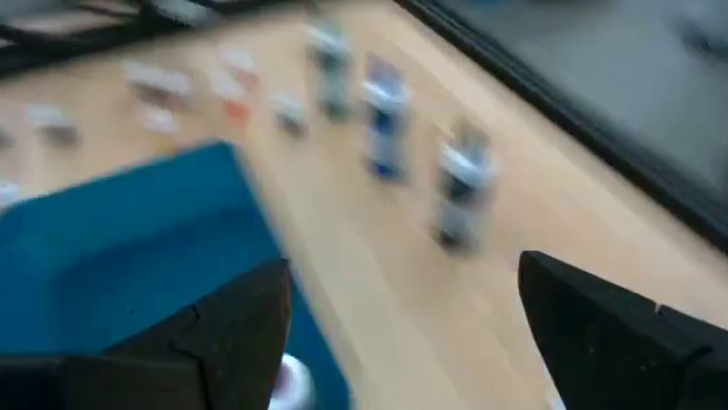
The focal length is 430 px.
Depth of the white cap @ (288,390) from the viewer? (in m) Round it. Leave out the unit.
0.28
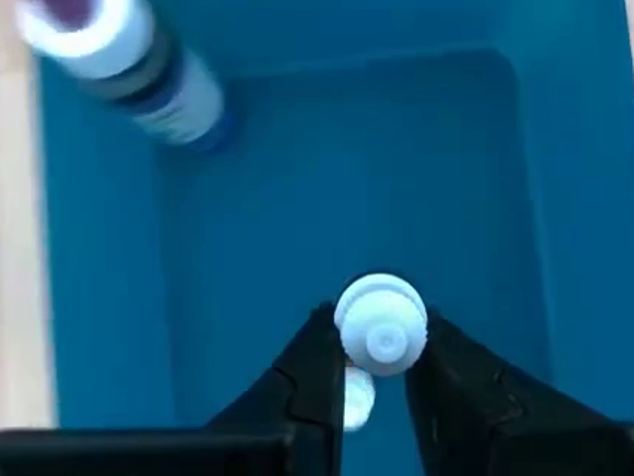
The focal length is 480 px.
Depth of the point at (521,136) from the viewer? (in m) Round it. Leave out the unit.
0.21
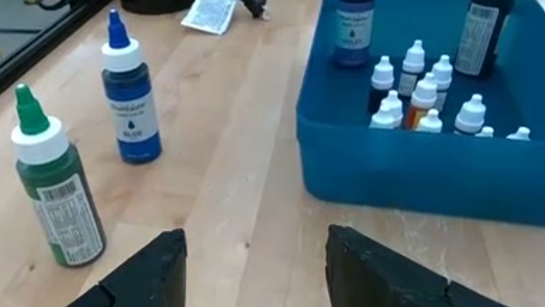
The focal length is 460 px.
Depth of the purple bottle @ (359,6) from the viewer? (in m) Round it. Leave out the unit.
0.45
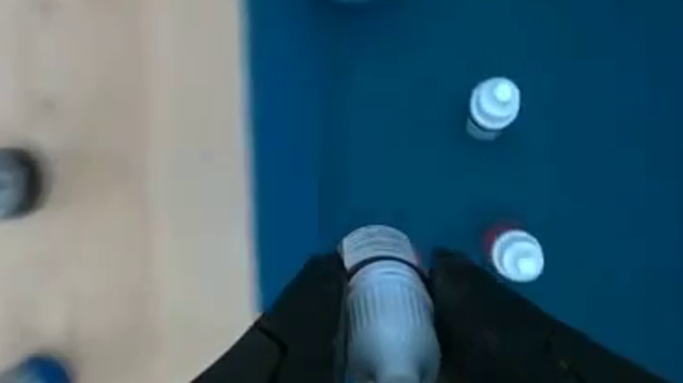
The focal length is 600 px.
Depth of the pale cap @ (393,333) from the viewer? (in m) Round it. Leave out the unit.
0.09
